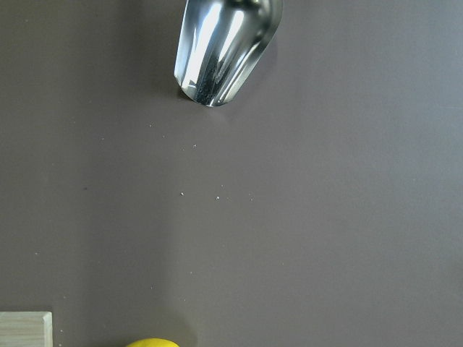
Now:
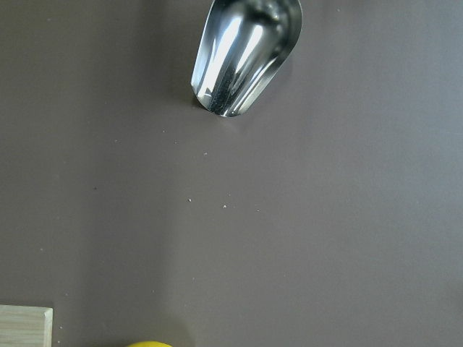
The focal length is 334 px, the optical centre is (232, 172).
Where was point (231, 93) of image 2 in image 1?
[215, 82]
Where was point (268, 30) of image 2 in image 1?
[250, 15]
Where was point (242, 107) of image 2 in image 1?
[228, 95]
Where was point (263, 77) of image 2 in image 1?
[247, 63]
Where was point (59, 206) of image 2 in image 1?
[51, 209]
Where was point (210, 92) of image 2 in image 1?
[194, 83]
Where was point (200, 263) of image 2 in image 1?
[196, 257]
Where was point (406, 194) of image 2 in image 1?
[402, 173]
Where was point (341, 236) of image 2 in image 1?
[338, 219]
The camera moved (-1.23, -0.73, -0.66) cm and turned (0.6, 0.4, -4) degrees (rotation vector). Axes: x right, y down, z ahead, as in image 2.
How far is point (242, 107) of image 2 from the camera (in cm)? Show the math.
Same point in image 1: (228, 95)
Lens distortion: small
With the camera's turn undone = (228, 95) rotated by (-0.6, -0.4, 4) degrees = (231, 98)
Parallax in x = 231 - 242 = -11 px
Pixels from centre = 231 - 232 = -1 px
Depth = (focal length * move right - pixels from centre * move ahead) / parallax = (334 * (-1.23) - (-1) * (-0.66)) / (-11) = (-410.82 - 0.66) / (-11) = -411.48 / (-11) = 37.4 cm
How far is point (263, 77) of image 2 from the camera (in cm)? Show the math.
Same point in image 1: (247, 63)
Lens distortion: small
With the camera's turn undone = (247, 63) rotated by (-0.6, -0.4, 4) degrees = (252, 68)
Parallax in x = 252 - 263 = -11 px
Pixels from centre = 252 - 232 = 20 px
Depth = (focal length * move right - pixels from centre * move ahead) / parallax = (334 * (-1.23) - 20 * (-0.66)) / (-11) = (-410.82 - (-13.2)) / (-11) = -397.62 / (-11) = 36.1 cm
